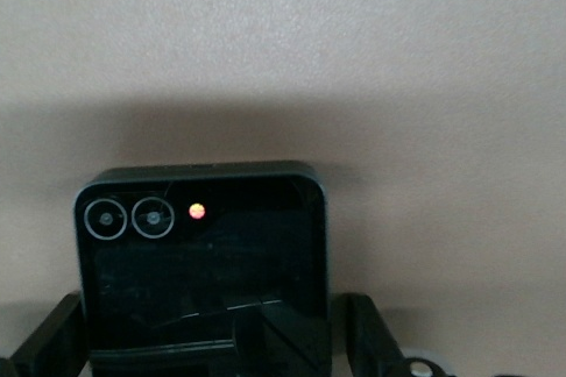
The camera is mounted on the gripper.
* **wrist image vertical delta from the gripper's centerline to the small squarish black phone seen at (203, 287):** up: 2 centimeters
* **depth at the small squarish black phone seen at (203, 287):** 13 centimeters
